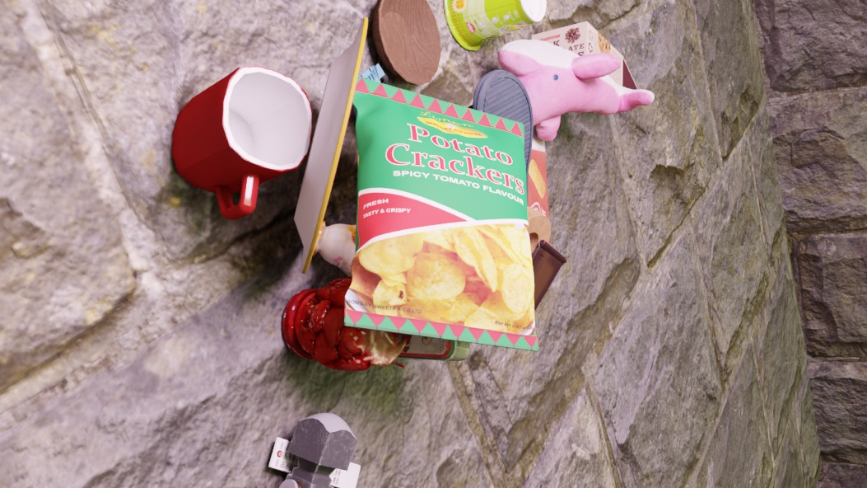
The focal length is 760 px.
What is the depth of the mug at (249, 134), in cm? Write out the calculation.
Edge pixels: (192, 185), (295, 82)
Real span ≈ 12.1 cm
Span in the image = √((295 − 192)² + (185 − 82)²) = 146 px
Distance = focal length × real span / span in the image = 760 × 12.1 / 146 = 63.0 cm
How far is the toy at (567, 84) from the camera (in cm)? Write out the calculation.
Edge pixels: (498, 53), (654, 98)
Real span ≈ 23.0 cm
Span in the image = √((654 − 498)² + (98 − 53)²) = 162 px
Distance = focal length × real span / span in the image = 760 × 23.0 / 162 = 107.9 cm
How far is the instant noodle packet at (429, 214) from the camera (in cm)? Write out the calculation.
Edge pixels: (441, 100), (441, 338)
Real span ≈ 22.8 cm
Span in the image = 338 − 100 = 238 px
Distance = focal length × real span / span in the image = 760 × 22.8 / 238 = 72.8 cm
